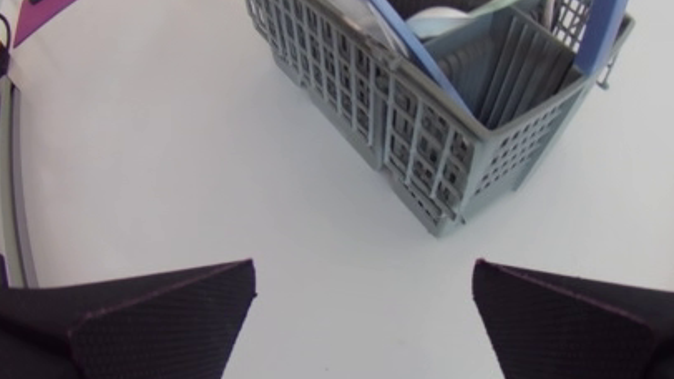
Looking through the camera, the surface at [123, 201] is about 0.264 meters away.
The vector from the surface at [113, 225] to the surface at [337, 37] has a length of 0.217 meters.
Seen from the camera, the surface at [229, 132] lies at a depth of 0.284 meters.
